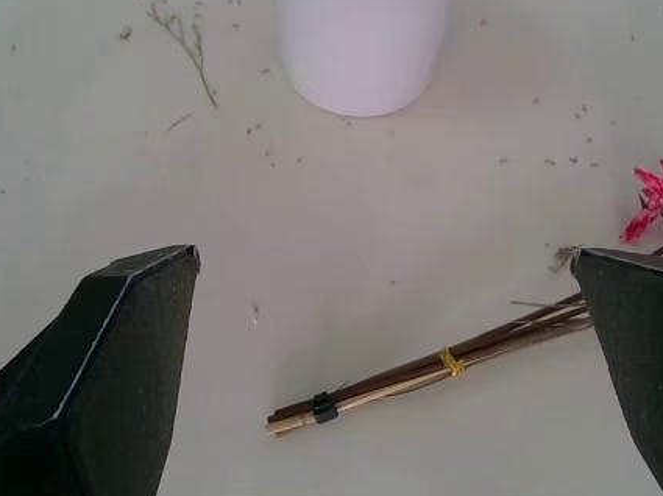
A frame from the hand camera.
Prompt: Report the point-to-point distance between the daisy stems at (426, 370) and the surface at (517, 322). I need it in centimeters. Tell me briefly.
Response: Straight line: 3.9 centimeters.

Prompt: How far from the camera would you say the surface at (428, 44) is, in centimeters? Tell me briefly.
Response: The surface at (428, 44) sits about 25.5 centimeters away.

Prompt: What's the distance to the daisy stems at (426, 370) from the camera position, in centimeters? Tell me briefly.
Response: About 22.5 centimeters from the camera.

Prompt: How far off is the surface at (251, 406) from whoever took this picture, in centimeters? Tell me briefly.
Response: I'd estimate 23.0 centimeters.

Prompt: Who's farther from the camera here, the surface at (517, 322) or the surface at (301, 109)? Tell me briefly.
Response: It would be the surface at (301, 109).

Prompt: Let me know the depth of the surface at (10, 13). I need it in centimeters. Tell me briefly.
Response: About 30.5 centimeters.

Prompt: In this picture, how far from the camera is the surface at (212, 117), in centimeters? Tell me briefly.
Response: That's 28.3 centimeters.

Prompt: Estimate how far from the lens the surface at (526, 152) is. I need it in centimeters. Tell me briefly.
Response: Estimated at 28.2 centimeters.

